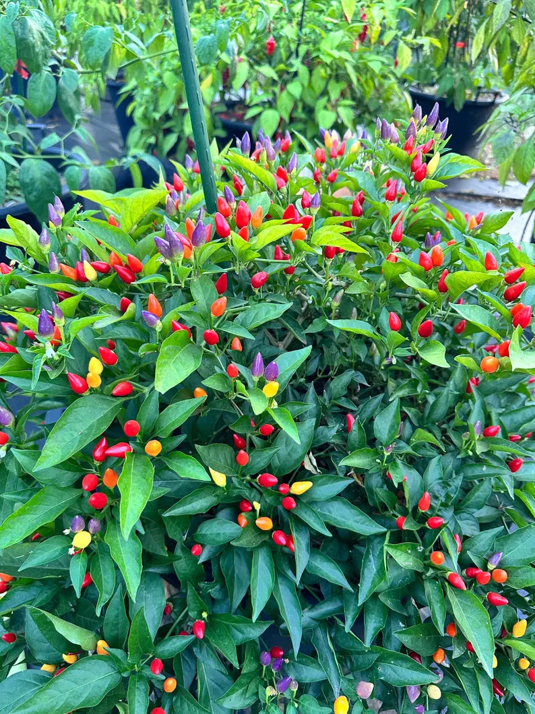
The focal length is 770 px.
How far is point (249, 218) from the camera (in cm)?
96.4
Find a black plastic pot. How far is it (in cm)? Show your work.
Location: (459, 119)
Edge pixels: (409, 92), (478, 129)
Apparent size = √((478 − 409)² + (129 − 92)²) = 78 px
Real size ≈ 26.0 cm
Depth = focal length × real size / apparent size = 770 × 26.0 / 78 = 256.7 cm
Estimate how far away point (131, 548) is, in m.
0.88
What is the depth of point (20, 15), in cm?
119.6
